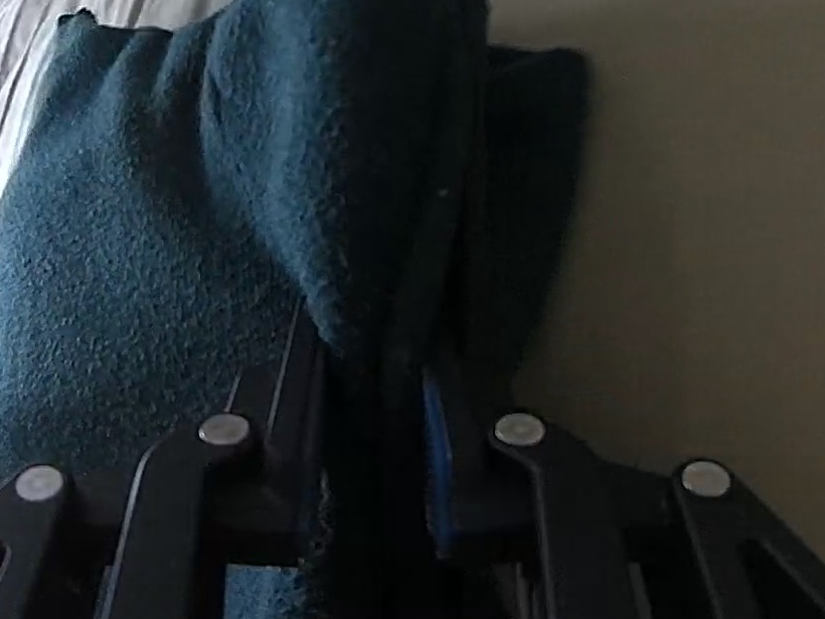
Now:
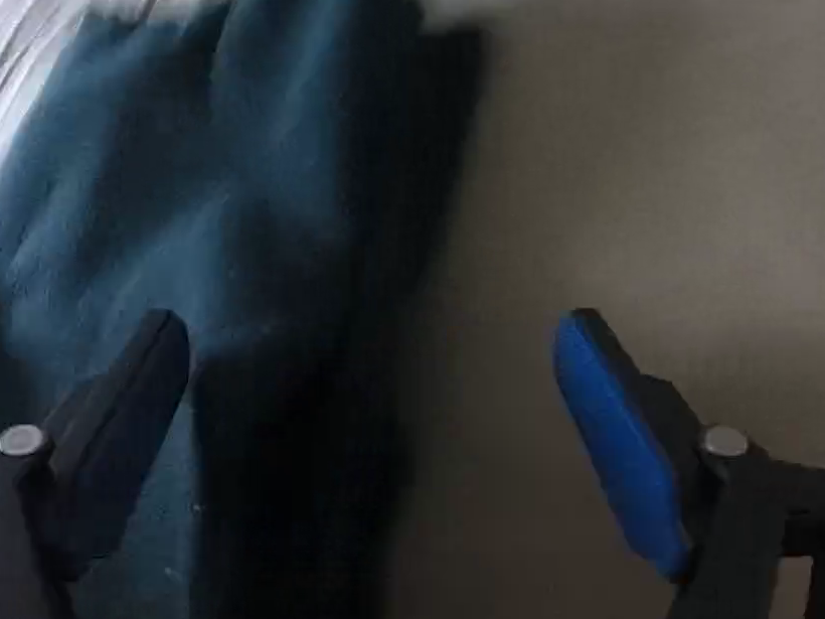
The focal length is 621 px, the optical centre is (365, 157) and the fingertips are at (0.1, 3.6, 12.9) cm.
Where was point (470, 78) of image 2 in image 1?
[578, 117]
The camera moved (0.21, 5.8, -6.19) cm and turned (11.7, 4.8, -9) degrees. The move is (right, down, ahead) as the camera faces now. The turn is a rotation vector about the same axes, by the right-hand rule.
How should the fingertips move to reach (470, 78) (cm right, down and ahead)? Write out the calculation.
In image 1: (578, 117)
Lens distortion: small
Corrected for the turn = (578, 117) rotated by (-11.7, -4.8, 9) degrees = (517, 273)
Disparity in y = 273 − 78 = 195 px
Pixels from centre = 273 − 157 = 116 px
Depth = (focal length × move down − pixels from centre × move ahead) / disparity = (621 × 5.8 − 116 × (-6.19)) / 195 = (3601.8 − (-718.04)) / 195 = 4319.84 / 195 = 22.2 cm
Right of the camera = (x − centre x) × depth / focal length = (470 − 365) × 22.2 / 621 = 3.8 cm
Down from the camera = (y − centre y) × depth / focal length = (78 − 157) × 22.2 / 621 = -2.8 cm
Offset = (right, down, depth) − fingertips = (3.8, -2.8, 22.2) − (0.1, 3.6, 12.9) = (3.7, -6.4, 9.3) cm
Between the fingers? no
